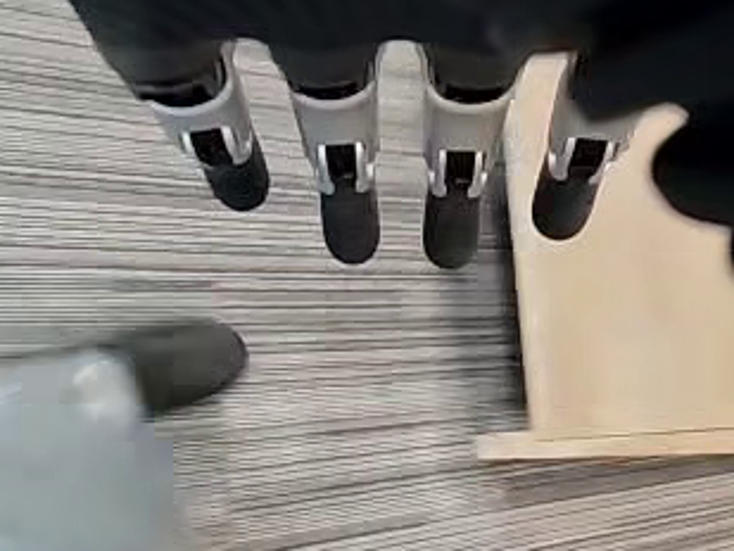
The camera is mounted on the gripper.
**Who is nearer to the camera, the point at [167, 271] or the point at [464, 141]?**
The point at [464, 141] is closer.

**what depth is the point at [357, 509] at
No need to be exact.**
That's 62 centimeters.

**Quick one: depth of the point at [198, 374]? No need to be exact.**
It's 56 centimeters away.

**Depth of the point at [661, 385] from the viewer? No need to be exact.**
Estimated at 58 centimeters.

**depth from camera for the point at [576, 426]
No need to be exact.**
Depth: 59 centimeters.

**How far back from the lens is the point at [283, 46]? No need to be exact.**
Around 8 centimeters.

